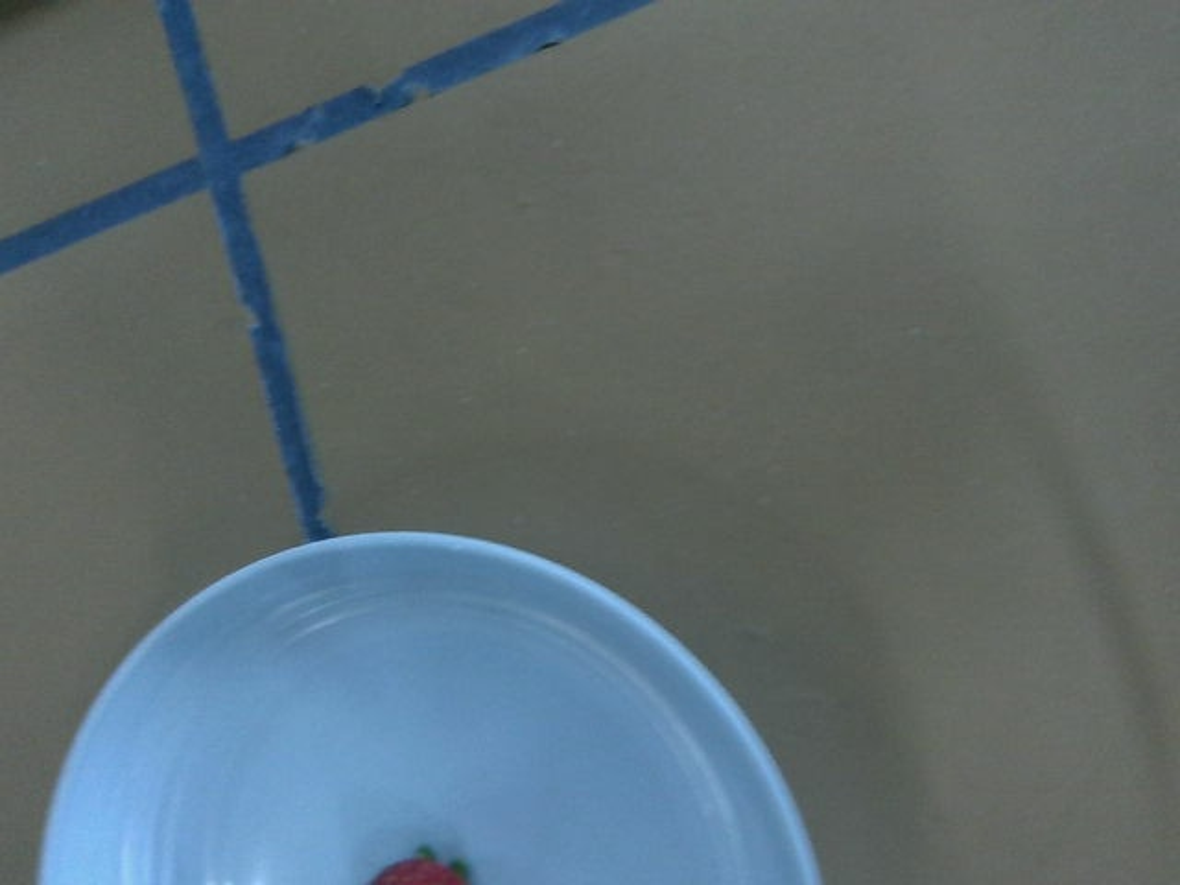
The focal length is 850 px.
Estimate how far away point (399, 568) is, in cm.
21.7
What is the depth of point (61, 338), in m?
0.253
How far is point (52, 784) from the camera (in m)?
0.255
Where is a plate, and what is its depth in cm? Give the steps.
Pixel: (365, 699)
Edge pixels: (93, 708), (738, 708)
Size in pixels = 738 - 93 = 645 px
Physical size ~ 16.5 cm
Depth = focal length * physical size / size in pixels = 850 * 16.5 / 645 = 21.7 cm
